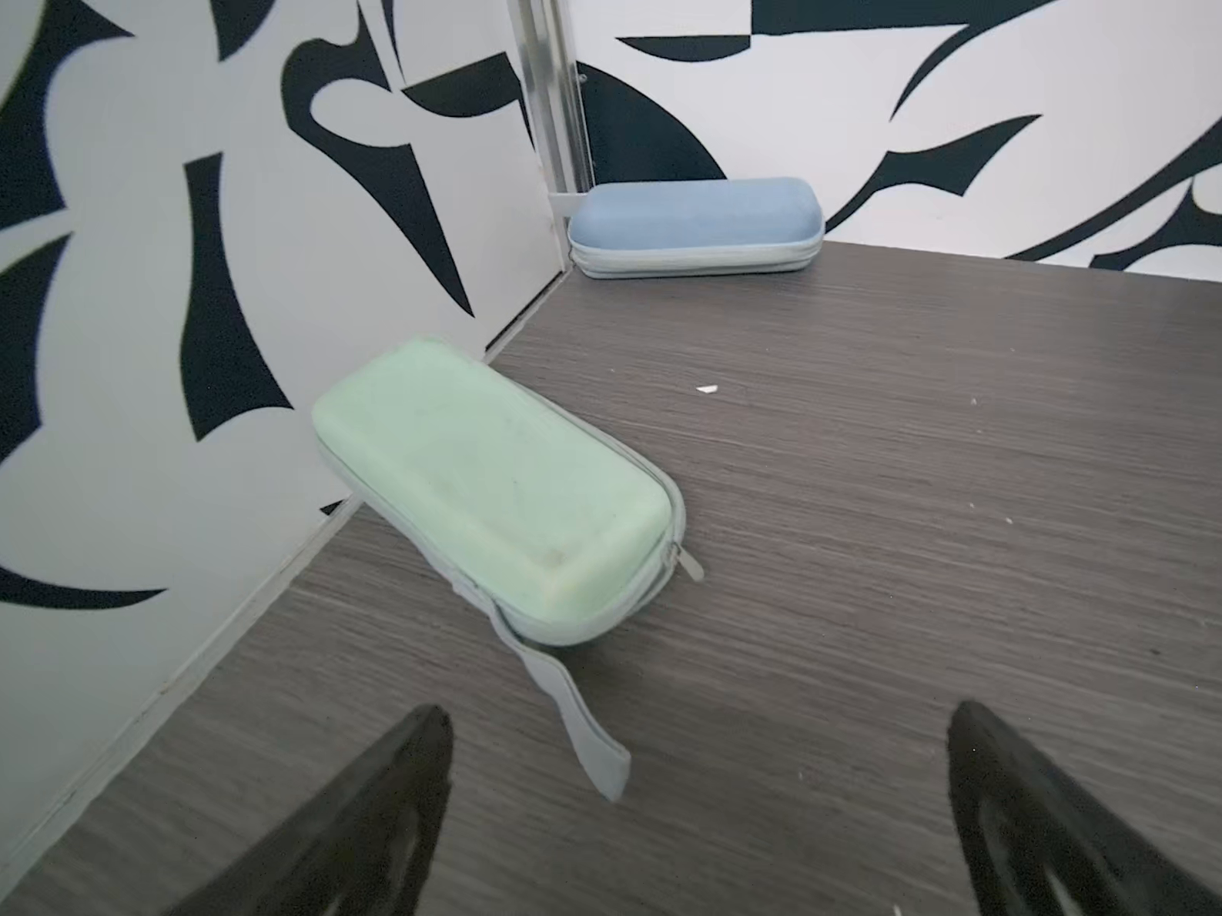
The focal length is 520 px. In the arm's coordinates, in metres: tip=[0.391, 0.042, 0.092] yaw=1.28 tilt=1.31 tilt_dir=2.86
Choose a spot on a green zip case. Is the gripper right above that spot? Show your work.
Green zip case: at (496, 487)
Spot straight below the gripper: (690, 862)
Offset right in the picture ~ -0.067 m
Offset up in the picture ~ 0.094 m
Picture right, in the arm's axes = (cos(yaw), sin(yaw)) = (cos(1.28), sin(1.28)) = (0.287, 0.958)
Picture up, in the arm's axes = (-sin(yaw), cos(yaw)) = (-0.958, 0.287)
Move = offset right * picture right + offset up * picture up = -0.067 * (0.287, 0.958) + 0.094 * (-0.958, 0.287) = (-0.109, -0.037) m
New position = tip + move = (0.391, 0.042) + (-0.109, -0.037) = (0.282, 0.005) m
Distance to move = sqrt((-0.109)**2 + (-0.037)**2) = 0.115 m
Lined up (within 0.02 m)? 0.115 >= 0.02, so no
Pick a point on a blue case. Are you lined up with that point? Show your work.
Blue case: at (696, 224)
Spot straight below the gripper: (690, 862)
Offset right in the picture ~ 0.012 m
Offset up in the picture ~ 0.321 m
Picture right, in the arm's axes = (cos(yaw), sin(yaw)) = (cos(1.28), sin(1.28)) = (0.287, 0.958)
Picture up, in the arm's axes = (-sin(yaw), cos(yaw)) = (-0.958, 0.287)
Move = offset right * picture right + offset up * picture up = 0.012 * (0.287, 0.958) + 0.321 * (-0.958, 0.287) = (-0.304, 0.104) m
New position = tip + move = (0.391, 0.042) + (-0.304, 0.104) = (0.087, 0.146) m
Distance to move = sqrt((-0.304)**2 + 0.104**2) = 0.321 m
Lined up (within 0.02 m)? 0.321 >= 0.02, so no
